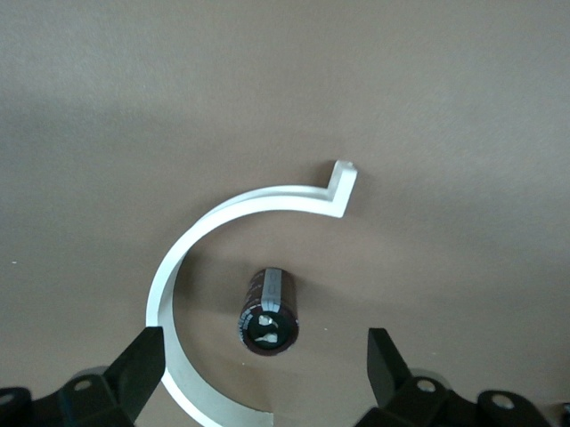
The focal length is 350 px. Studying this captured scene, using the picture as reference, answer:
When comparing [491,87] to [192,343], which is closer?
[491,87]

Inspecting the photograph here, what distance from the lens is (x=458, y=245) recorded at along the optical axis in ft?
0.661

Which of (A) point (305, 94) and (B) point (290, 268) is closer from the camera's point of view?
(A) point (305, 94)

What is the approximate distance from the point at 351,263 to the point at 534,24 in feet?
0.514

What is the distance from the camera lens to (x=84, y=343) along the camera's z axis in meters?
0.217

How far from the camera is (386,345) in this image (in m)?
0.132

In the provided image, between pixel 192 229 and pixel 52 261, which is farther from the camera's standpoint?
pixel 52 261

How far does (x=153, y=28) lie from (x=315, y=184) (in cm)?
11.7

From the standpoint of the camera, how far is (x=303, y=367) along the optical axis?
0.723 ft

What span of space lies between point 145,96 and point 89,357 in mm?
166

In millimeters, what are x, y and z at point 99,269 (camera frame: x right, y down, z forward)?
(-113, 31, 205)

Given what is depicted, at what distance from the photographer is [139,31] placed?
0.578 ft

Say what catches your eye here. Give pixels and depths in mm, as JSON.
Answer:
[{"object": "white C-shaped clamp", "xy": [213, 222], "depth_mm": 175}, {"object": "capacitor", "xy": [267, 310], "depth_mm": 161}]

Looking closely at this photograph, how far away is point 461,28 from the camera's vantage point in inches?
6.91

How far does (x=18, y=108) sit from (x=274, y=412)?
9.33 inches

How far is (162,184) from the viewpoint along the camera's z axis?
19.4 centimetres

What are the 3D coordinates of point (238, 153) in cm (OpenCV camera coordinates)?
(-2.7, -3.5, 19.0)

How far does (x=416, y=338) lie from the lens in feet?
0.707
